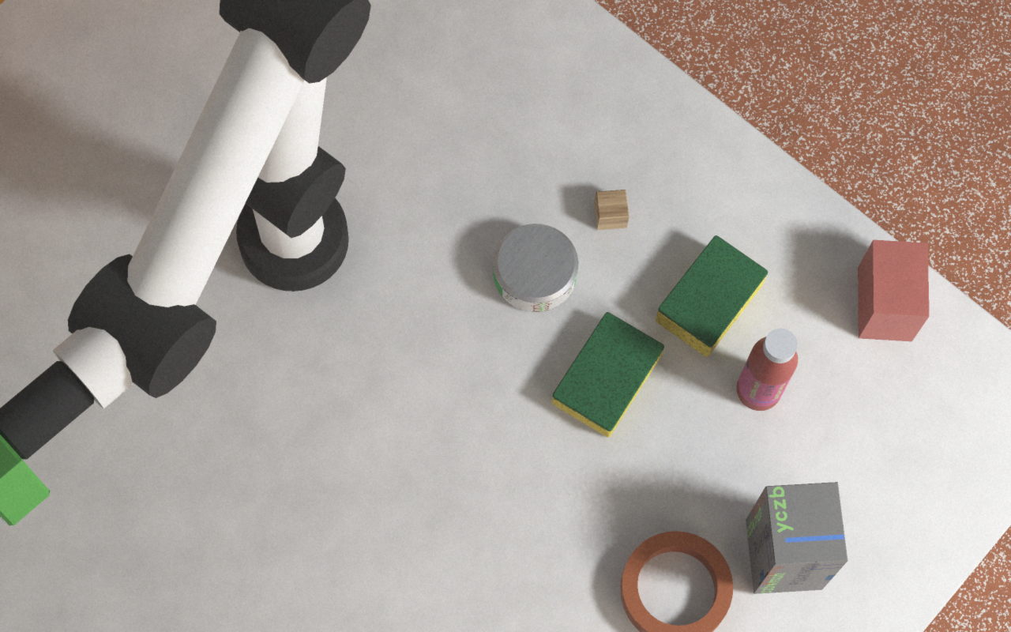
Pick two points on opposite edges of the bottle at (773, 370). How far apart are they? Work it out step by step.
Physical span ≈ 4.4 cm
Opposite edges: (748, 358), (789, 379)
Span in pixels = √((789 - 748)² + (379 - 358)²) = 46 px
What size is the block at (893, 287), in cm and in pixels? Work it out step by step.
Physical span ≈ 10.2 cm
Opposite edges: (893, 241), (893, 340)
Span in pixels = 340 - 241 = 99 px
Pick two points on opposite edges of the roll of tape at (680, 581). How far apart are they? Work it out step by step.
Physical span ≈ 10.6 cm
Opposite edges: (621, 581), (732, 581)
Span in pixels = 732 - 621 = 111 px
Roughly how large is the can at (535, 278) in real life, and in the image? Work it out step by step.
Physical span ≈ 8.9 cm
Opposite edges: (535, 223), (535, 311)
Span in pixels = 311 - 223 = 88 px
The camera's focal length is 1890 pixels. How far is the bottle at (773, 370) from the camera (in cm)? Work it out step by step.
Distance from the camera = focal length · physical span / span in pixels = 1890 · 4.4 / 46 = 180.8 cm
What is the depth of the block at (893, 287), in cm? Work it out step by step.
Distance from the camera = focal length · physical span / span in pixels = 1890 · 10.2 / 99 = 194.7 cm
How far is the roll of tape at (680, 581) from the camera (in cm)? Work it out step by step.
Distance from the camera = focal length · physical span / span in pixels = 1890 · 10.6 / 111 = 180.5 cm
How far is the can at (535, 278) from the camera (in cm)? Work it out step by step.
Distance from the camera = focal length · physical span / span in pixels = 1890 · 8.9 / 88 = 191.1 cm
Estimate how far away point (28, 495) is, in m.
1.550
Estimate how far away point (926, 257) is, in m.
1.852
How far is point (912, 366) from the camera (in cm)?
189.4
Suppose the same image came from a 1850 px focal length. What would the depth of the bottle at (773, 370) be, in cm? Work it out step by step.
Distance from the camera = focal length · physical span / span in pixels = 1850 · 4.4 / 46 = 177.0 cm
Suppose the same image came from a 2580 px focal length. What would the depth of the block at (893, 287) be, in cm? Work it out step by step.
Distance from the camera = focal length · physical span / span in pixels = 2580 · 10.2 / 99 = 265.8 cm
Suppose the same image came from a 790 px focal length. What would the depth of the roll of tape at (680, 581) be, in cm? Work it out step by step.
Distance from the camera = focal length · physical span / span in pixels = 790 · 10.6 / 111 = 75.4 cm
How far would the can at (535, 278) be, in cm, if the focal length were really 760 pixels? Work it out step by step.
Distance from the camera = focal length · physical span / span in pixels = 760 · 8.9 / 88 = 76.9 cm
